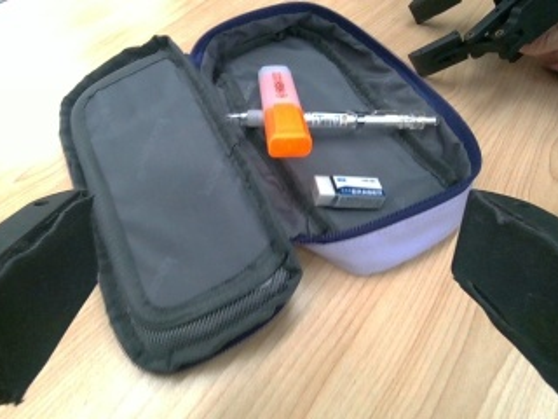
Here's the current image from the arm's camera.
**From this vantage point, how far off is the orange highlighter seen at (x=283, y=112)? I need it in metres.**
0.227 metres

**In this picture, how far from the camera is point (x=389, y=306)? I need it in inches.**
8.7 inches

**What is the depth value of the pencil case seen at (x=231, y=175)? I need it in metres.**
0.219 metres

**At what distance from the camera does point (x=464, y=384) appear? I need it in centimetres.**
20.0 centimetres

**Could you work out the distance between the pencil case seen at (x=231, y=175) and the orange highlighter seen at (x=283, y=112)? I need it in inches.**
1.9 inches

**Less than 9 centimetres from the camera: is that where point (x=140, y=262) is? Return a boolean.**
false

